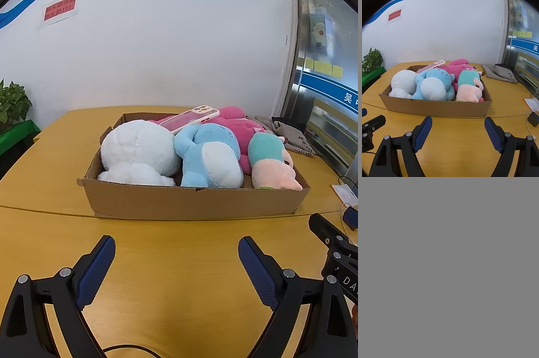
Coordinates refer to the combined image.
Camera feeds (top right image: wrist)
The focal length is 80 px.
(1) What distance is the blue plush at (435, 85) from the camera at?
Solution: ~29.7 cm.
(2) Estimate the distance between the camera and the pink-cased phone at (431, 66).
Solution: ~41.2 cm.
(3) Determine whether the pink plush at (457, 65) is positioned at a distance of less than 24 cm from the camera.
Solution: No.
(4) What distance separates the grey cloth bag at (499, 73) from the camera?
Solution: ~60.9 cm.
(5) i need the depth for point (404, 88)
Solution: ~30.3 cm.
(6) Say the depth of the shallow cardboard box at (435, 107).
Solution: ~26.6 cm.
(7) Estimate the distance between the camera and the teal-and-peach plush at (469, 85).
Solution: ~30.1 cm.
